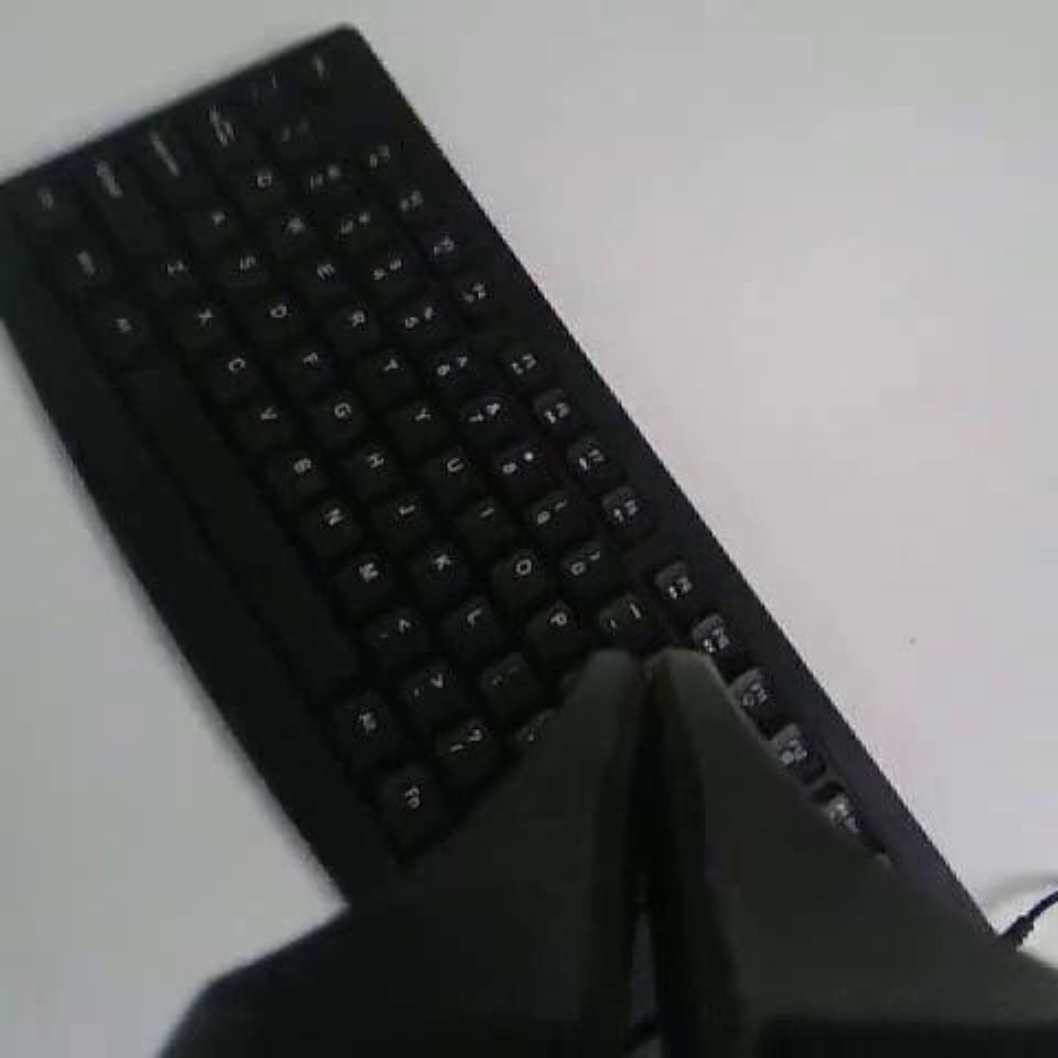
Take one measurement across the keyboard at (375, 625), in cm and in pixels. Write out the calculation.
Real size ≈ 14.6 cm
Edge pixels: (231, 728), (643, 437)
Apparent size = √((643 − 231)² + (728 − 437)²) = 504 px
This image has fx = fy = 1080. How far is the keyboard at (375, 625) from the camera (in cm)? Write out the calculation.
Depth = focal length × real size ÷ apparent size = 1080 × 14.6 ÷ 504 = 31.3 cm
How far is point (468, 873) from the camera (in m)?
0.07
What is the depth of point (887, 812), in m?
0.32
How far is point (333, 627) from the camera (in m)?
0.31
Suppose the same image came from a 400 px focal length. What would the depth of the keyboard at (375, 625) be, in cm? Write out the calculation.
Depth = focal length × real size ÷ apparent size = 400 × 14.6 ÷ 504 = 11.6 cm
